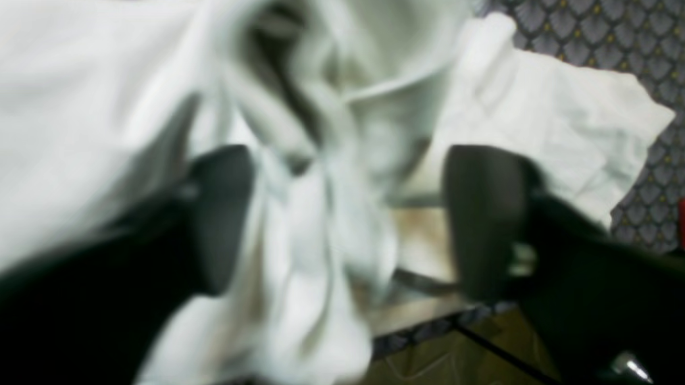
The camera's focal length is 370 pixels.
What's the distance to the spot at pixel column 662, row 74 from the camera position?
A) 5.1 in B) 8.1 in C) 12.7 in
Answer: C) 12.7 in
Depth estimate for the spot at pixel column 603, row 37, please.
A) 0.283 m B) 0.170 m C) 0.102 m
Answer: A) 0.283 m
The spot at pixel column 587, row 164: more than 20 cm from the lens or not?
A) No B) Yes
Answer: B) Yes
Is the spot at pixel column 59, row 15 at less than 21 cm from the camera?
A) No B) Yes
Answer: B) Yes
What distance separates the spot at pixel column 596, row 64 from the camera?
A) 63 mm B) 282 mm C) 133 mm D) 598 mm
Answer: B) 282 mm
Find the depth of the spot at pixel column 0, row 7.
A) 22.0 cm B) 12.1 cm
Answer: B) 12.1 cm
